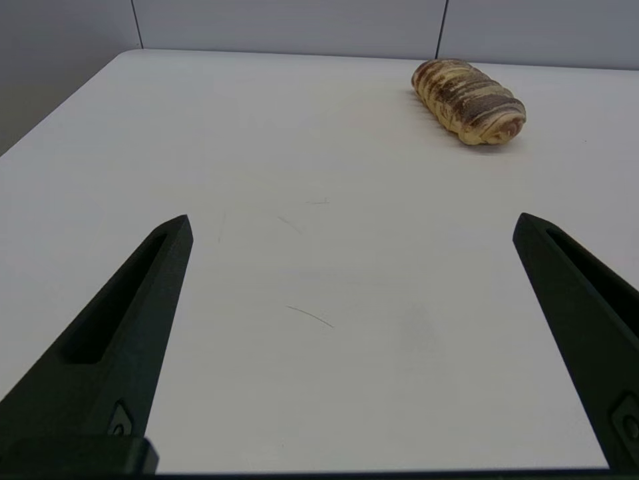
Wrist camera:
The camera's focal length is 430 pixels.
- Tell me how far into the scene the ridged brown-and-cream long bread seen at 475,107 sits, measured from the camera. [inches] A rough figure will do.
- Close to 15in.
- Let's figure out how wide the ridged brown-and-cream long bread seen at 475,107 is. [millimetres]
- Around 65mm, I'd say.
